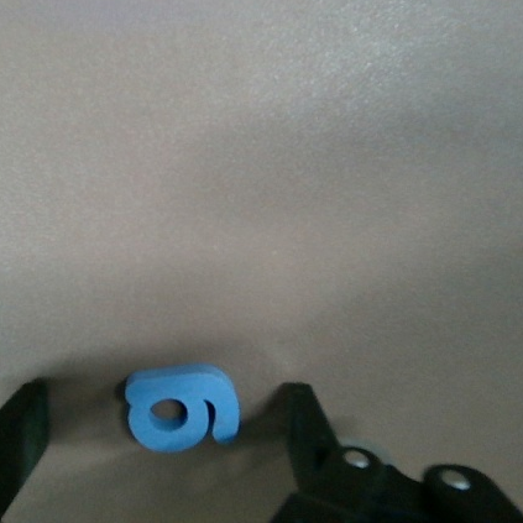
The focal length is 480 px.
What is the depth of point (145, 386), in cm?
14.1
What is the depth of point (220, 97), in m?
0.141
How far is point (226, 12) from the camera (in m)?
0.139
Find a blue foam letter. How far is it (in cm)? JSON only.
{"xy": [198, 386], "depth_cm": 14.0}
